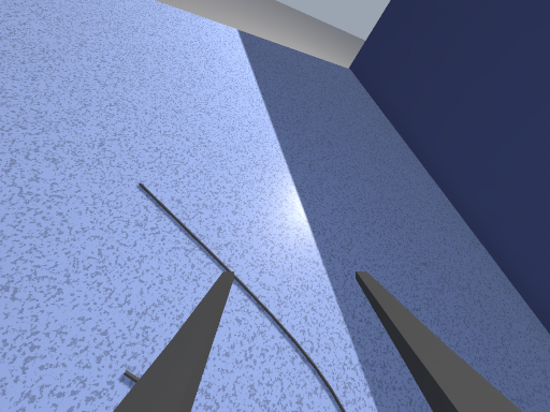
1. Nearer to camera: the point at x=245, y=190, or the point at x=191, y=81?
the point at x=245, y=190
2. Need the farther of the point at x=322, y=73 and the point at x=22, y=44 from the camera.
the point at x=322, y=73
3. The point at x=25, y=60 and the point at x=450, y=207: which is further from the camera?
the point at x=450, y=207
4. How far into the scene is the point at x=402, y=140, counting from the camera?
76.6 cm
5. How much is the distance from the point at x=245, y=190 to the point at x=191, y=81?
30.6 cm
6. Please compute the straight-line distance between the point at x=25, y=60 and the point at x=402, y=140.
92.6 cm
